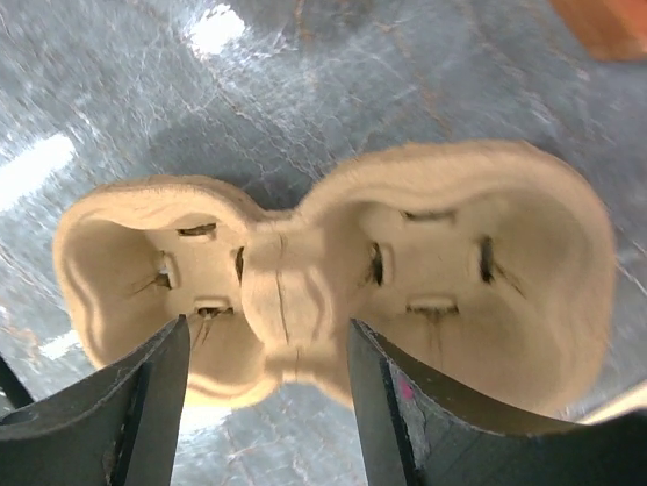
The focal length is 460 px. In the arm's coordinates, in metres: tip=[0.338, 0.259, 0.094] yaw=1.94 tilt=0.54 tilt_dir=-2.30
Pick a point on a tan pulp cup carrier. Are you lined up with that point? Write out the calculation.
Tan pulp cup carrier: at (469, 250)
Spot straight below the gripper: (288, 293)
Gap right in the picture ≈ 0.069 m
Gap up in the picture ≈ 0.011 m
Picture right, in the arm's axes = (cos(yaw), sin(yaw)) = (cos(1.94), sin(1.94)) = (-0.361, 0.933)
Picture up, in the arm's axes = (-sin(yaw), cos(yaw)) = (-0.933, -0.361)
Move = gap right × picture right + gap up × picture up = 0.069 × (-0.361, 0.933) + 0.011 × (-0.933, -0.361) = (-0.035, 0.060) m
Goal = tip + move = (0.338, 0.259) + (-0.035, 0.060) = (0.303, 0.319) m
Distance to move = √((-0.035)² + 0.060²) = 0.069 m
Lined up (within 0.02 m)? 0.069 ≥ 0.02, so no
